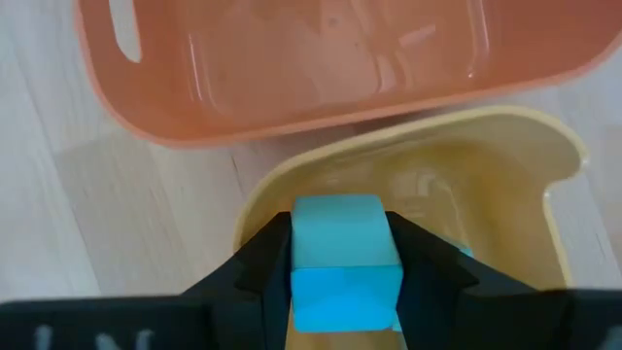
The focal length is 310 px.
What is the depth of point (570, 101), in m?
0.14
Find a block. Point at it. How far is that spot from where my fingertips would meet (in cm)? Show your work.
Where the fingertips would meet: at (340, 224), depth ≈ 10.9 cm
Block: at (346, 265), depth ≈ 7.9 cm
Ahead = object depth − fingertip depth = 7.9 − 10.9 = -3.0 cm
Right of the fingertips ≈ -0.1 cm
Down from the fingertips ≈ 0.5 cm
Distance = √(ahead² + right² + down²) = √((-3.0)² + (-0.1)² + 0.5²) = 3.0 cm
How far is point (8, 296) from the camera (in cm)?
15.3
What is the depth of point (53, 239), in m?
0.15
